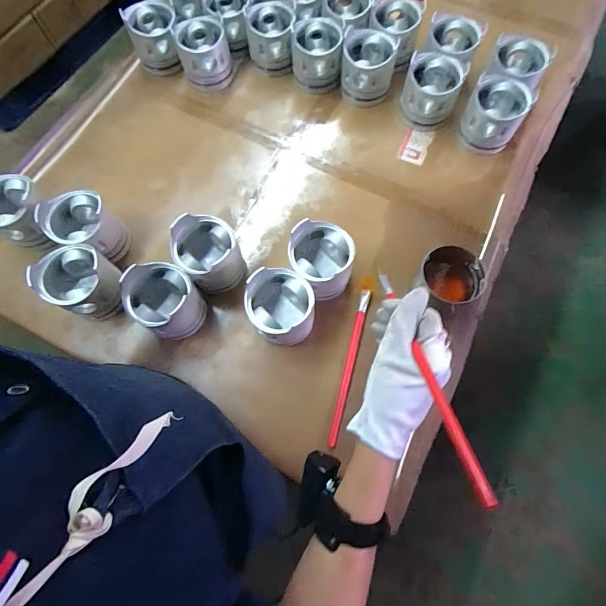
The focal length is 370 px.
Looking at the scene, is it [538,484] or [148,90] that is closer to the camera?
[148,90]

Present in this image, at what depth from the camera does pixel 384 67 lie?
0.737 metres

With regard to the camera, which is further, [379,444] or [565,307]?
[565,307]

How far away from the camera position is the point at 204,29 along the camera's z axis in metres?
0.817

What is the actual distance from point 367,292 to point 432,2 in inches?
30.30

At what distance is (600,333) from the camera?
1.519 meters

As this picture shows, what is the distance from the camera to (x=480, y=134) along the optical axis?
727 mm

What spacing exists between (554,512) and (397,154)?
5.051 ft

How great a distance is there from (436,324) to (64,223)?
0.660m

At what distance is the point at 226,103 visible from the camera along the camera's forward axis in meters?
0.850

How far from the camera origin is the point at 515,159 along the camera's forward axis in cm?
75.9

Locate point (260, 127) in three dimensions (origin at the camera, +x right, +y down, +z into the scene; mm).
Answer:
(-91, -379, 811)

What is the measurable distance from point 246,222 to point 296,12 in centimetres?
48.0

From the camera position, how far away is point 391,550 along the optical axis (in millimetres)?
1551

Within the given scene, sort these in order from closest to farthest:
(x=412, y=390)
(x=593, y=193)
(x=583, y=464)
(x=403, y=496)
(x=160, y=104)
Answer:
(x=412, y=390), (x=403, y=496), (x=160, y=104), (x=583, y=464), (x=593, y=193)

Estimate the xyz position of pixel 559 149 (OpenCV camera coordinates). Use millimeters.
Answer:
(1277, -763, 1867)

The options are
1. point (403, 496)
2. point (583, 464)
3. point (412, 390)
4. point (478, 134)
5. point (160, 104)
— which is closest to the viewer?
point (412, 390)

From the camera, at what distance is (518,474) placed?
1554 mm

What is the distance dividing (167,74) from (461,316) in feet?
2.742

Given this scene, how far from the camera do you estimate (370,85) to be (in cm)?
77.7

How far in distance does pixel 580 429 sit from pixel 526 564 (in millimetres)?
569

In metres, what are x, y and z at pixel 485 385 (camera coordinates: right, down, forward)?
(0.832, 0.375, 1.704)

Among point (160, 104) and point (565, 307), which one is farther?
point (565, 307)
